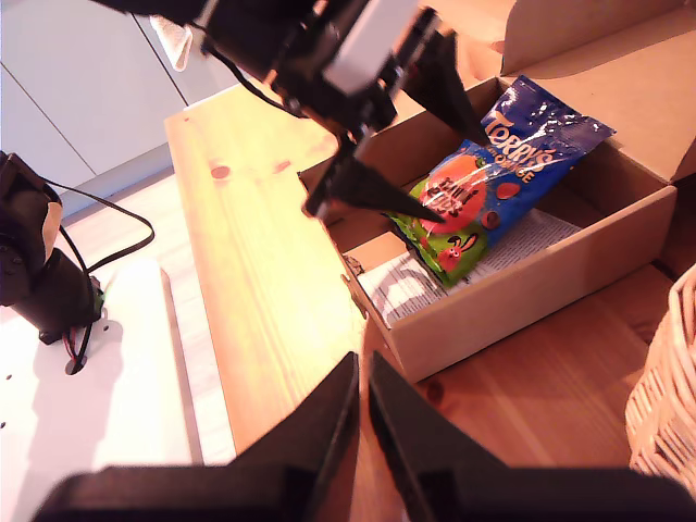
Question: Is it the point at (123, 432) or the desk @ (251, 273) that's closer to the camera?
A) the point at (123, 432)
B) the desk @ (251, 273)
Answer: A

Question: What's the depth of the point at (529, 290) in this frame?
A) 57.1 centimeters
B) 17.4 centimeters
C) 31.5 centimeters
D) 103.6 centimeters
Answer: C

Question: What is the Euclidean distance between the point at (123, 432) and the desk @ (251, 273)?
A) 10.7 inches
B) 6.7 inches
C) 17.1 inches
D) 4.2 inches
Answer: B

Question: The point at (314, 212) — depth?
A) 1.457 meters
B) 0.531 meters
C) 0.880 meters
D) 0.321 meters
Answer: D

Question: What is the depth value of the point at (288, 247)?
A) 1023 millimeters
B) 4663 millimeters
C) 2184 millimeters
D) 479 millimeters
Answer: D

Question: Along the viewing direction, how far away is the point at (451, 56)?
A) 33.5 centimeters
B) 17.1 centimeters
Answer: A

